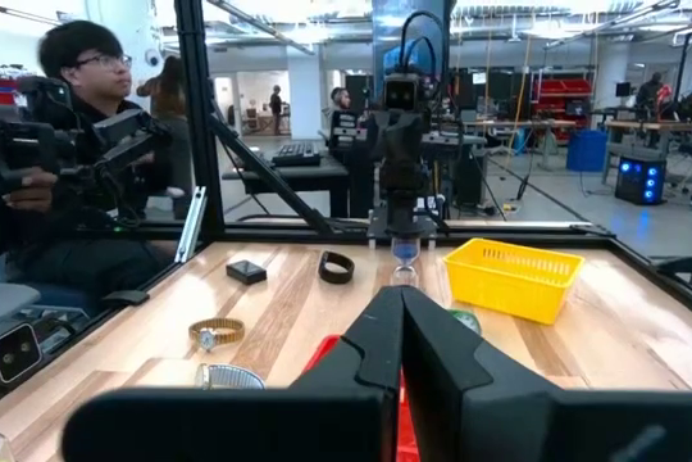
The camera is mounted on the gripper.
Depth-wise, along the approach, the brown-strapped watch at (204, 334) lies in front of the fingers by 28.0 centimetres.
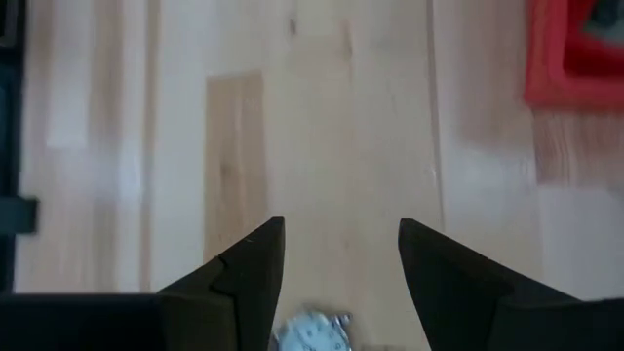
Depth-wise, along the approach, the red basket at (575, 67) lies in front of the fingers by 5.8 centimetres.
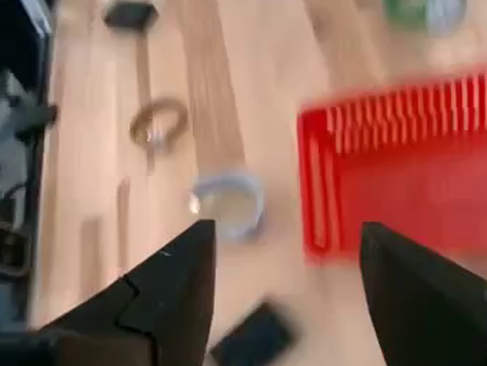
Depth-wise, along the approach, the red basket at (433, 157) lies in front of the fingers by 22.0 centimetres.
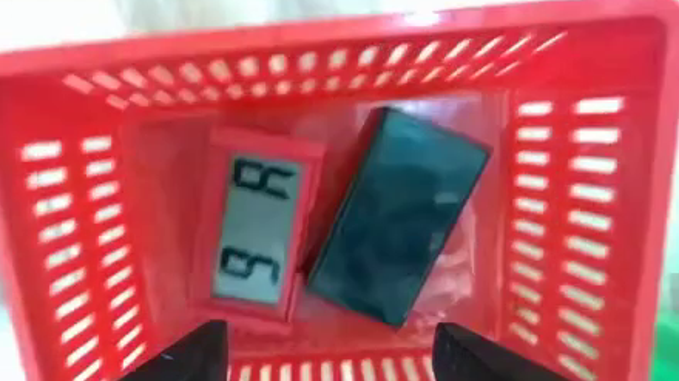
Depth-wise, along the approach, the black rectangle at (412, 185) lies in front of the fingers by 4.9 centimetres.
